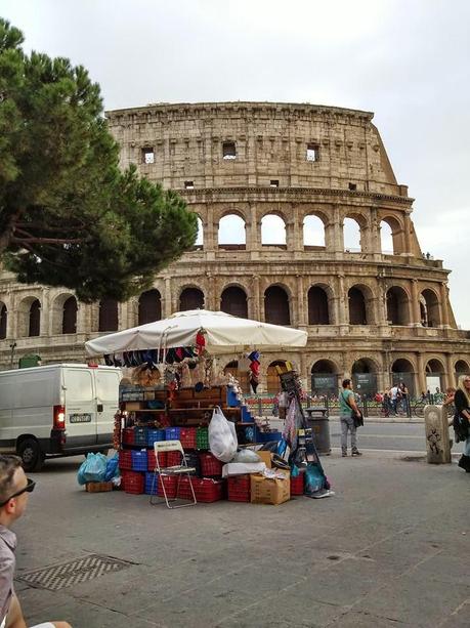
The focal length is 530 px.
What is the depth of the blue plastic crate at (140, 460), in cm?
792.4
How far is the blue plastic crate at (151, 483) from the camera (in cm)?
784.0
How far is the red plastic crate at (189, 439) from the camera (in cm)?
761.3
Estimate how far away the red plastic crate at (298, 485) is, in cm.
734.8
